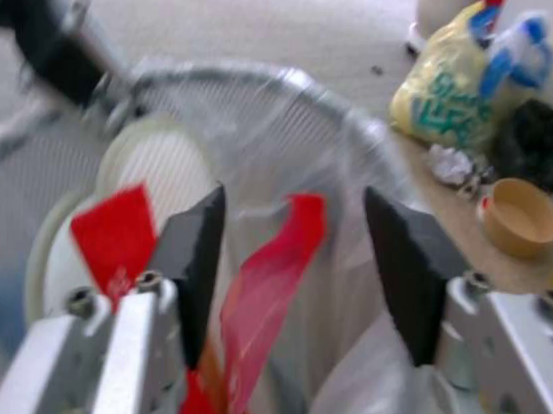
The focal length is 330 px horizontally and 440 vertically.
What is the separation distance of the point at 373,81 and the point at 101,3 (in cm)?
121.1

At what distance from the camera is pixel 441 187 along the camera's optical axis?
0.864m

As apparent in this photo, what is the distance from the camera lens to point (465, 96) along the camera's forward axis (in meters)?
0.883

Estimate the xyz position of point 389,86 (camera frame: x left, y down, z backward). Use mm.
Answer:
(-447, -360, -1290)

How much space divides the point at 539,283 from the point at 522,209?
0.140 m

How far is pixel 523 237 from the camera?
68.3 cm

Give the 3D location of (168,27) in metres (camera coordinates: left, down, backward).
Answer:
(0.459, -0.570, -1.360)

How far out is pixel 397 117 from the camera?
1026 millimetres

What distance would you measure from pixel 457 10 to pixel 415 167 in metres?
0.715

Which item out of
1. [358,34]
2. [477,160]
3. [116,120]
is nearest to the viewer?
[116,120]

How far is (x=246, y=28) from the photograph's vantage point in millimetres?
1492

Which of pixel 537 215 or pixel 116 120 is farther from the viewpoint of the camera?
pixel 537 215

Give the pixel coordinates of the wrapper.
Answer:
[265,294]

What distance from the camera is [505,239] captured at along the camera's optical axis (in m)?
0.710

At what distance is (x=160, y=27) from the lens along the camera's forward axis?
53.00 inches

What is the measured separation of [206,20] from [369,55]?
765mm

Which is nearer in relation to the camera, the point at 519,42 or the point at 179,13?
the point at 519,42

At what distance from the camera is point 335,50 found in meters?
1.470
